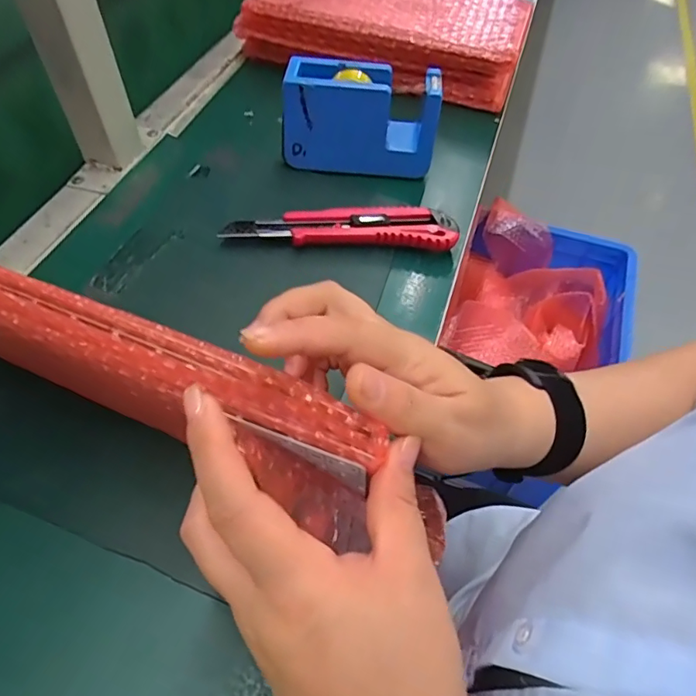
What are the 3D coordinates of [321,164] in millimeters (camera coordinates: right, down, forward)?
(-24, -164, 468)

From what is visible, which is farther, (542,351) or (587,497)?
(542,351)

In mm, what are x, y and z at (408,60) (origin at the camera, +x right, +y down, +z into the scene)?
(62, -294, 537)

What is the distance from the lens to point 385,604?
0.576ft

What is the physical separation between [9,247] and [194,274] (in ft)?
0.49

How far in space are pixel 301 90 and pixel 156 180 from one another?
0.489 feet

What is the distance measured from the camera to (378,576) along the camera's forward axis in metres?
0.18

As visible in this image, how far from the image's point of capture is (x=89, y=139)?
44.7cm

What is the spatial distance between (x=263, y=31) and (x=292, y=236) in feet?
0.98

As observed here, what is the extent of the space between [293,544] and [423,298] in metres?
0.28

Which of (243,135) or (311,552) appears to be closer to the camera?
(311,552)

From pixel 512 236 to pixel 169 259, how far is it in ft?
2.58

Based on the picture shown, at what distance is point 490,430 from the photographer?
9.33 inches

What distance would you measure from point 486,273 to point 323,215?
0.70 meters

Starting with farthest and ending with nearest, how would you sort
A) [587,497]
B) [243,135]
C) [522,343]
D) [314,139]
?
[522,343], [243,135], [314,139], [587,497]

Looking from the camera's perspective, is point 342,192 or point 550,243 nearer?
point 342,192

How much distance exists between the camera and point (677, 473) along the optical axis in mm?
201

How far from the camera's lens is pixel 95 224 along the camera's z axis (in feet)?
1.38

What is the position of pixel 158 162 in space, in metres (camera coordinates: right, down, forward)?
(-0.173, -0.170, 0.479)

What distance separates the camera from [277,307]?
9.33 inches

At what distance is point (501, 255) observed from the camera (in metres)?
1.04

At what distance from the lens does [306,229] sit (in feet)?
1.32

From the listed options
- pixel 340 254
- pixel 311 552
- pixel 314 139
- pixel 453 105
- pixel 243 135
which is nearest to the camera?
pixel 311 552
